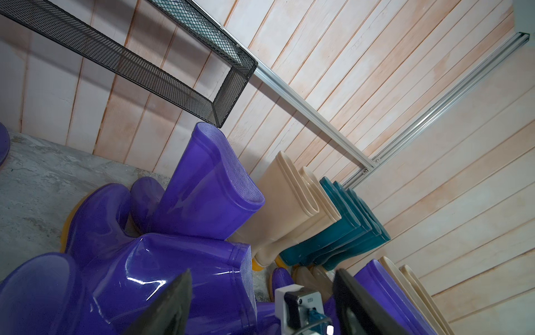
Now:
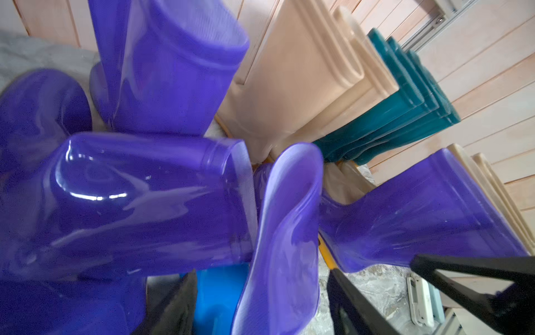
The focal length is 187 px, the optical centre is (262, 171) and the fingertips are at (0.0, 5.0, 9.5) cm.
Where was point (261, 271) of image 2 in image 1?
out of view
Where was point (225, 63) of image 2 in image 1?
[253, 209]
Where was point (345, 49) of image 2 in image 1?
[307, 194]
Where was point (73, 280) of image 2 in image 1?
out of view
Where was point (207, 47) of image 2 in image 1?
[246, 201]
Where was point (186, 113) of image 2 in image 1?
[223, 229]
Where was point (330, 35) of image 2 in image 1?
[299, 187]
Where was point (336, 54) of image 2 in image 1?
[303, 198]
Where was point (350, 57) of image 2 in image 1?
[310, 199]
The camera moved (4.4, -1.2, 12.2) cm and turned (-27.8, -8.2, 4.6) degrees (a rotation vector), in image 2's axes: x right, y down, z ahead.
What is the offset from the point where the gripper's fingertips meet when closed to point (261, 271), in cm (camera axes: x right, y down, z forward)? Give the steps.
Match in image 1: out of view, so can't triangulate
Depth ≈ 14.3 cm
Right of the camera ≈ -0.1 cm
Down from the camera ≈ 7.2 cm
From the fingertips = (right, down, depth) − fingertips = (-0.1, 7.2, 14.3) − (0.0, 5.0, 9.5) = (-0.1, 2.2, 4.8) cm
Is that point where the fingertips would close? no
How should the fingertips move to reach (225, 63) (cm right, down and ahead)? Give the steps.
Match in image 1: (253, 209)
Lens distortion: small
Corrected for the turn = (253, 209) rotated by (27.8, 8.2, -4.6) degrees = (280, 116)
Parallax in x = 280 − 225 = 55 px
Pixels from centre = 280 − 262 = 18 px
Depth = (focal length × move right − pixels from centre × move ahead) / parallax = (187 × 4.4 − 18 × 12.2) / 55 = (822.8 − 219.6) / 55 = 603.2 / 55 = 11.0 cm
Right of the camera ≈ -2.2 cm
Down from the camera ≈ -5.9 cm
From the fingertips = (right, down, depth) − fingertips = (-2.2, -5.9, 11.0) − (0.0, 5.0, 9.5) = (-2.2, -10.9, 1.5) cm
Is that point where the fingertips would close? no
